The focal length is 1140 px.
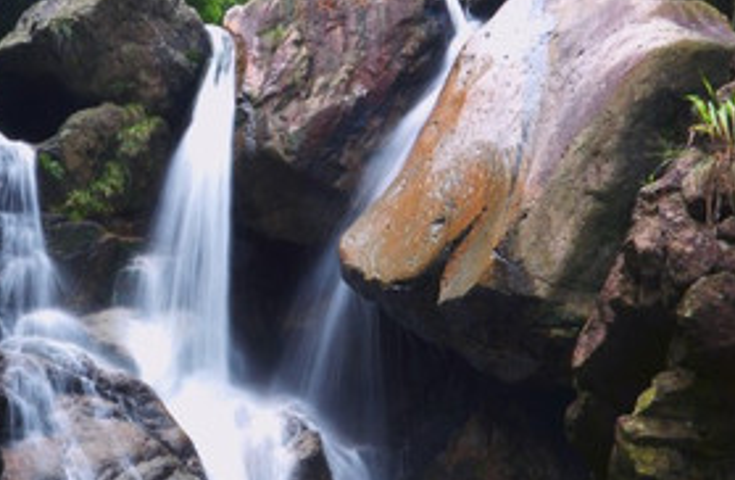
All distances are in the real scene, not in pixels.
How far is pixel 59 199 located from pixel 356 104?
4.82 meters

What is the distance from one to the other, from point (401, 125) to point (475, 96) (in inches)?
92.9

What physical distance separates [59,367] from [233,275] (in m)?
5.26

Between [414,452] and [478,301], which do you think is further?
[414,452]

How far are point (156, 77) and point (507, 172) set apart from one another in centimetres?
800

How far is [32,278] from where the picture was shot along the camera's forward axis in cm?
1611

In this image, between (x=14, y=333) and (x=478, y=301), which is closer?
(x=478, y=301)

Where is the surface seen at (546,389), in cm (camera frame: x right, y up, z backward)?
(224, -188, -1471)

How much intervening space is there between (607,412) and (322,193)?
11.0m

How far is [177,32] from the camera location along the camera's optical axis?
19.4 metres

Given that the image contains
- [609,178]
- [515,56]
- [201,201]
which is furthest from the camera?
[201,201]

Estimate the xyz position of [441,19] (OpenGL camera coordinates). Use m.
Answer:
(1.10, 3.36, -17.82)

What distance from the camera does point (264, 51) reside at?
18360 mm

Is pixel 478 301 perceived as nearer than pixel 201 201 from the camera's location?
Yes

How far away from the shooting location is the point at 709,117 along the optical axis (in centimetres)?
586

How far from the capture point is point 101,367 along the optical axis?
14.0 meters

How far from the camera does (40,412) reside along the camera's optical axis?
12.5 meters

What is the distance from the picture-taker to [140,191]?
60.5 feet

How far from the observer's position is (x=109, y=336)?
637 inches

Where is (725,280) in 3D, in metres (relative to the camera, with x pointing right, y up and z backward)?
(1.56, -0.18, -5.20)

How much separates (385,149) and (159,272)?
412 cm

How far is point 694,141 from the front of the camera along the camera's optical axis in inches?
241

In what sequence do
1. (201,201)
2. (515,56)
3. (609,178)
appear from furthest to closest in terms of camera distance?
(201,201) → (515,56) → (609,178)
